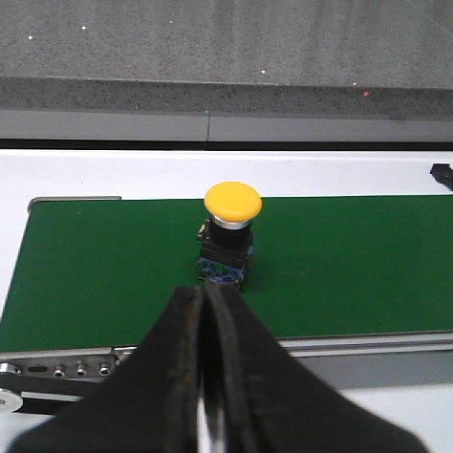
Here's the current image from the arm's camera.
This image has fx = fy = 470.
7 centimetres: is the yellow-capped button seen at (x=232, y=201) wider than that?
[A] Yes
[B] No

B

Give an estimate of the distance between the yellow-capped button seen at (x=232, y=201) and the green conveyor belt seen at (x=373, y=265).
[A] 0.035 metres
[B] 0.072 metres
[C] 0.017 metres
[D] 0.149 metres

D

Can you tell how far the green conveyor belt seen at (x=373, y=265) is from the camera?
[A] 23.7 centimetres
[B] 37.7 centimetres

B

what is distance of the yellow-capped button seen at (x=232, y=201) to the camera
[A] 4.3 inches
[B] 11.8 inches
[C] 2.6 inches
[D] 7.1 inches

B

